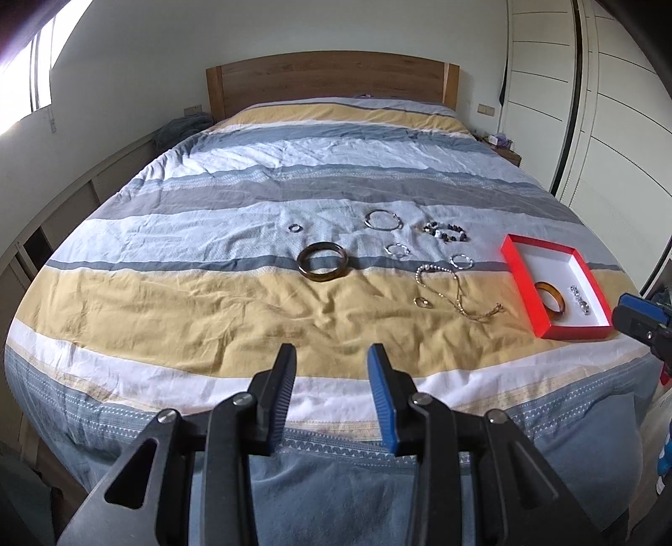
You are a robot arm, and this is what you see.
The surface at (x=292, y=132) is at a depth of one hundred three centimetres.
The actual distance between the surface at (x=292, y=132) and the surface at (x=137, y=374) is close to one hundred fourteen centimetres.
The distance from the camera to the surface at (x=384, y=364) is ten centimetres.
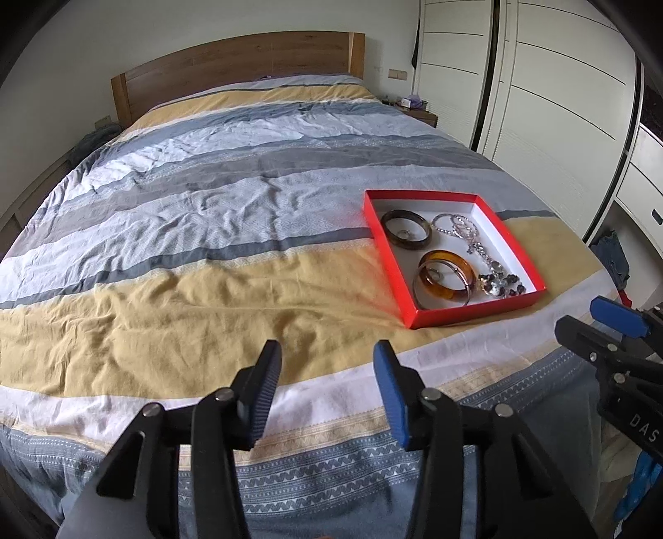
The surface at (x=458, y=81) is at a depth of one hundred sixteen centimetres.
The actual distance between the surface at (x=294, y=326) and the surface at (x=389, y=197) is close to twenty-four centimetres.
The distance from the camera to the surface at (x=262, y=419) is seven centimetres.
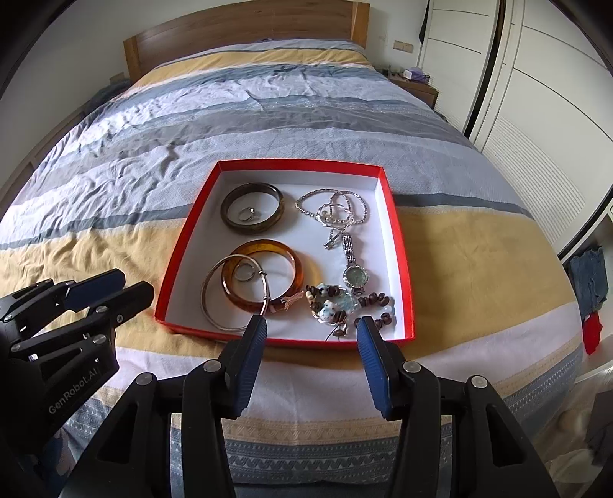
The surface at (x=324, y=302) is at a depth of twenty-one centimetres.
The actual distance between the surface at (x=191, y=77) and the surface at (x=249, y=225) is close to one hundred seventeen centimetres.
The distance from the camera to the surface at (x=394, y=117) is forty-five centimetres.
